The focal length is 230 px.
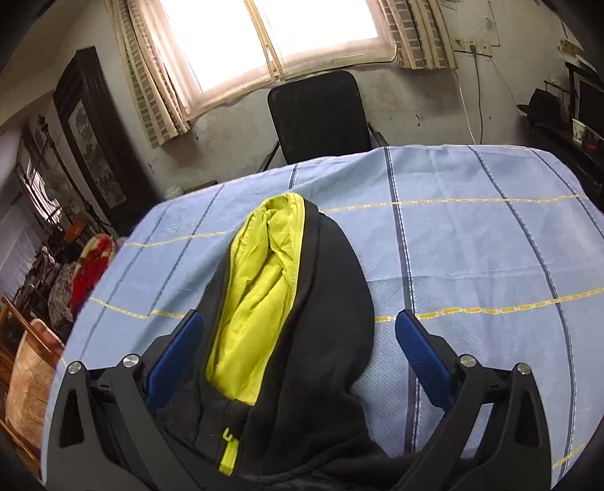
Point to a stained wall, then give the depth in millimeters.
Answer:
(226, 128), 1083 millimeters

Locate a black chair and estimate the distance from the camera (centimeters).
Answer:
(320, 117), 93.1 centimeters

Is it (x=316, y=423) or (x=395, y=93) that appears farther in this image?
(x=395, y=93)

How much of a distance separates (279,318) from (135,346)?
0.196 meters

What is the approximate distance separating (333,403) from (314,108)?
3.518 ft

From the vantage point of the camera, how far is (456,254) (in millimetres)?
186

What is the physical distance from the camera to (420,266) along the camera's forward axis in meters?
0.192

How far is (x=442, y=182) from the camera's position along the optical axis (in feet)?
0.859

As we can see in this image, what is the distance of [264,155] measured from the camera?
1150mm

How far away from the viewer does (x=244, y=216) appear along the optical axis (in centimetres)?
33.8

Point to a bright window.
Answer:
(276, 33)

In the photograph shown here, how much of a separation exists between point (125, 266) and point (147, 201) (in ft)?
4.024

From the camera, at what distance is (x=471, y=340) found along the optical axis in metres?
0.128

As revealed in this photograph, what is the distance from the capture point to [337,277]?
0.599 feet

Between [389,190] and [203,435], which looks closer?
[203,435]

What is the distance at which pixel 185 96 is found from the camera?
994 mm

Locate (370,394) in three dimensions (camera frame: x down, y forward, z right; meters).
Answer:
(0.100, 0.131, 0.049)

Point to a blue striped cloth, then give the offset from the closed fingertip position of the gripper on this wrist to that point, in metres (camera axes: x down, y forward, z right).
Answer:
(472, 246), offset (-0.038, 0.055, 0.170)

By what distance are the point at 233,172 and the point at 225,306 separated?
1.186 meters

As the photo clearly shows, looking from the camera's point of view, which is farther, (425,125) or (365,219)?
(425,125)

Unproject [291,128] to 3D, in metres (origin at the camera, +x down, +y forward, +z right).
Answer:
(-0.554, 0.986, -0.037)
